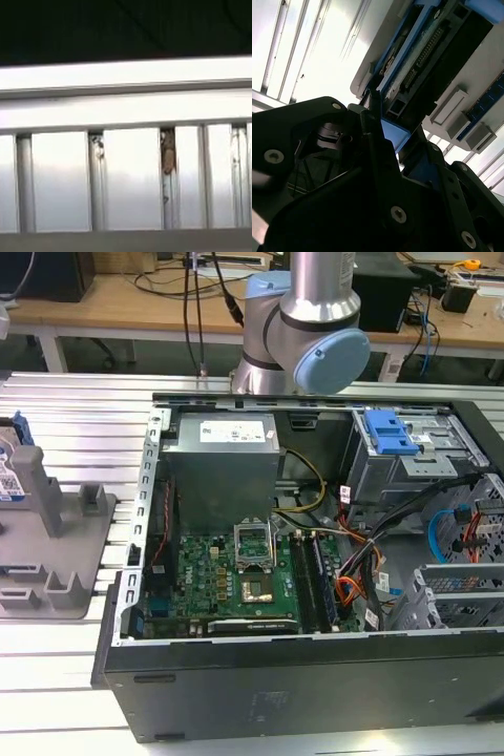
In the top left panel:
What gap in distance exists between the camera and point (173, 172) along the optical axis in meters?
0.28

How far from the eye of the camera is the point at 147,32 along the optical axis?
116.5 cm

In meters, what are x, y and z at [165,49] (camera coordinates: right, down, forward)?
(0.090, -0.167, 1.155)

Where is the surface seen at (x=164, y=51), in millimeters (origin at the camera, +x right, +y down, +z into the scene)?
(87, -161, 1155)

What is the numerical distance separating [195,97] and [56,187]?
0.09 m

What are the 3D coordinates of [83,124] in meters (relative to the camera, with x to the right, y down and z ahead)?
(-0.023, 0.000, 0.294)

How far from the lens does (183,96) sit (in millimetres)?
288

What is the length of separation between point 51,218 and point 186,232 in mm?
75

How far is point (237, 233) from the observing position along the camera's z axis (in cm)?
26.4

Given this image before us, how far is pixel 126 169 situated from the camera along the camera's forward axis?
0.938 feet

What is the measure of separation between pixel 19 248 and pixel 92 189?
0.05m

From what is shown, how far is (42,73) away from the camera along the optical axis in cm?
30.0

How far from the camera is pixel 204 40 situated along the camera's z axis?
1143 millimetres

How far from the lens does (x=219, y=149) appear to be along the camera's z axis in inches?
11.03

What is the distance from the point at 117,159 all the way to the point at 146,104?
0.04 metres

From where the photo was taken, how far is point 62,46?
1.19 meters

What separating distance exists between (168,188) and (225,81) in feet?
0.22

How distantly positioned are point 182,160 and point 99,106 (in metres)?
0.06
